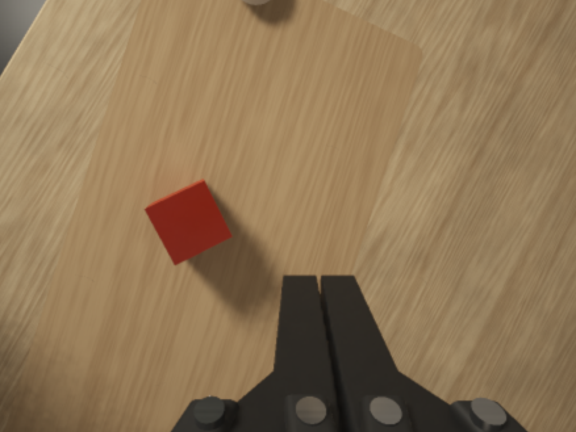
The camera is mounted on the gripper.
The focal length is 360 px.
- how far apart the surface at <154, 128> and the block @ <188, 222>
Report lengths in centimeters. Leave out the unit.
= 8.6
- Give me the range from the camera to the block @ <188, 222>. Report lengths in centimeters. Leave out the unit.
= 25.0
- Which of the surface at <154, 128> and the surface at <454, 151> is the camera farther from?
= surface at <454, 151>
